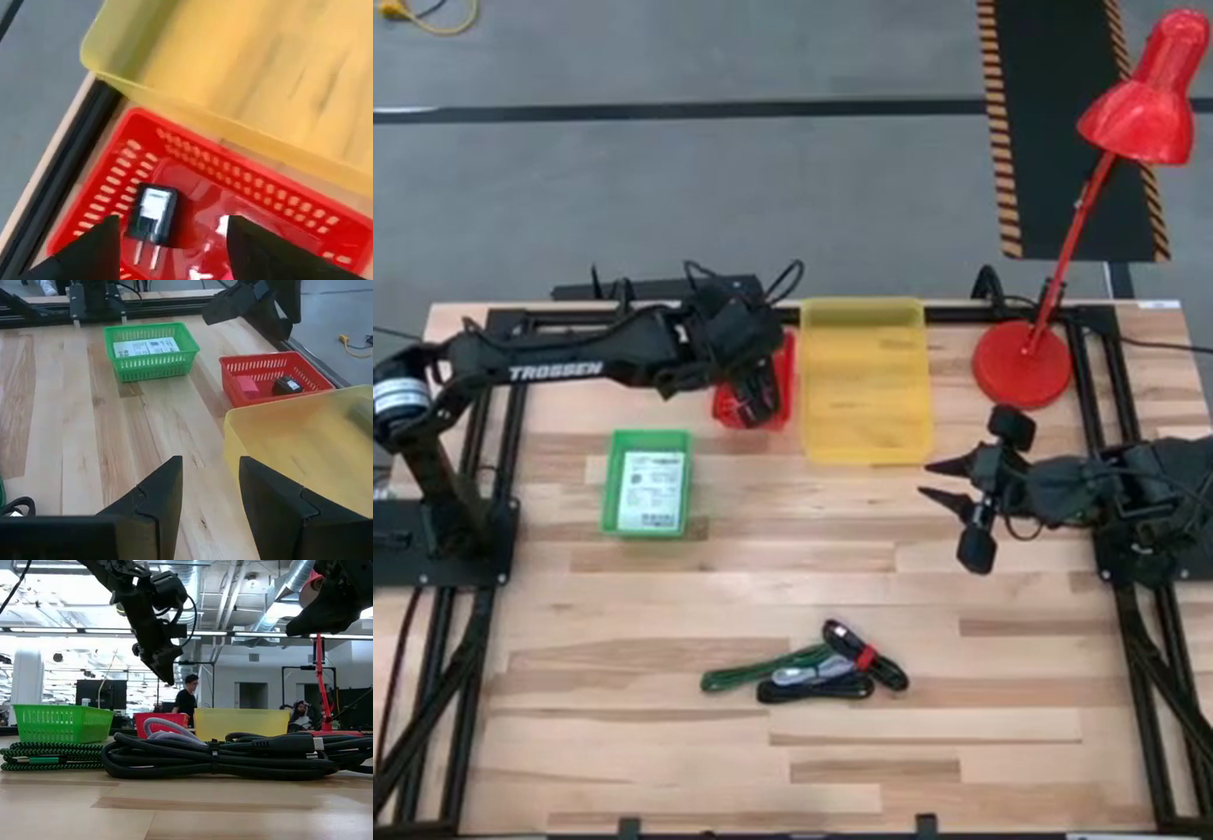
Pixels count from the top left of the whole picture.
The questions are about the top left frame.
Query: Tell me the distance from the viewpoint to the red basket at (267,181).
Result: 17.6 centimetres
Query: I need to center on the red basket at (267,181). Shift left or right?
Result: right
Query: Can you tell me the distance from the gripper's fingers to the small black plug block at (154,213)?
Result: 10.5 centimetres
